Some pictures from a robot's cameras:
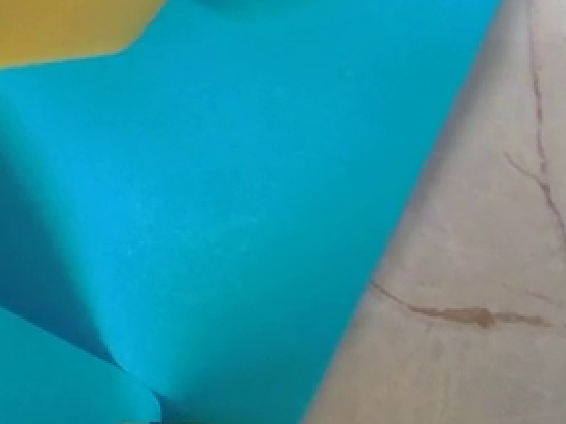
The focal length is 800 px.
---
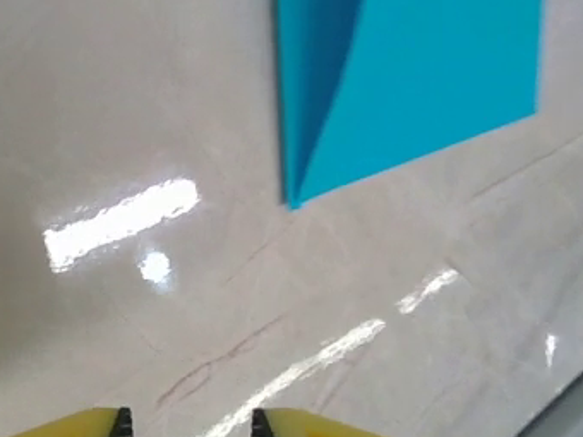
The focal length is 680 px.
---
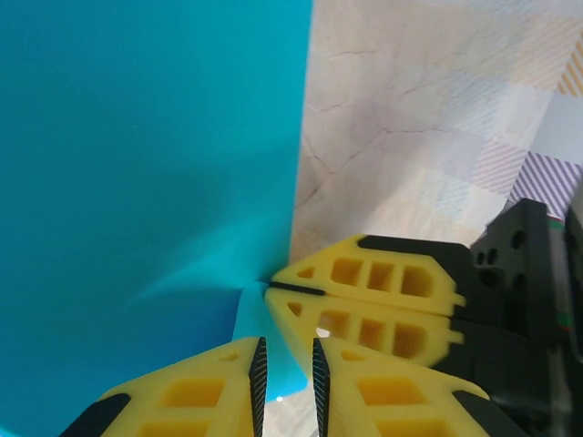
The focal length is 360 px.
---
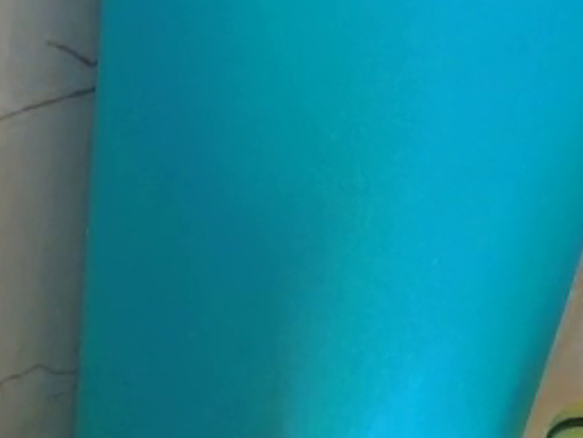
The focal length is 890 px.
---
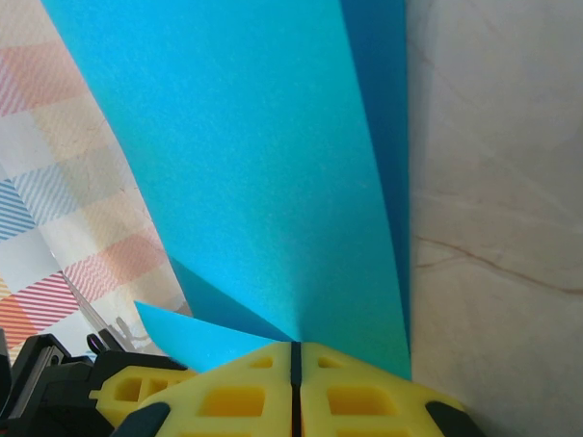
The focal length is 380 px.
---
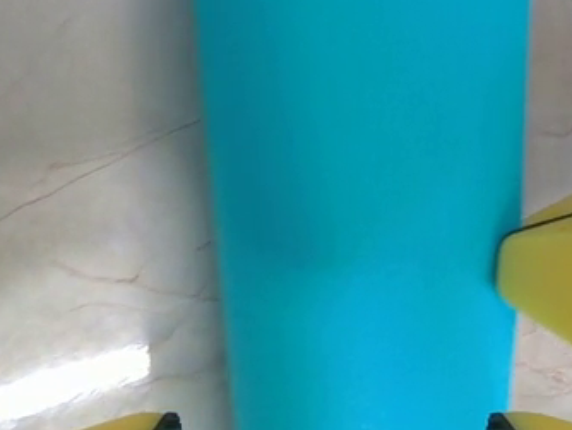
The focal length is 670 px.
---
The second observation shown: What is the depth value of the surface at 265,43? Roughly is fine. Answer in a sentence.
Its depth is about 122 millimeters.
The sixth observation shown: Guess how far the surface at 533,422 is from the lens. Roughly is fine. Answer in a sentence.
It's roughly 82 millimeters from the lens.
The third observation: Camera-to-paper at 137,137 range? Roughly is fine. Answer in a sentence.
That's 75 millimeters.
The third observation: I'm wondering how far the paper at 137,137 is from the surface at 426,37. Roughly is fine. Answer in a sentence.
My estimate is 130 millimeters.
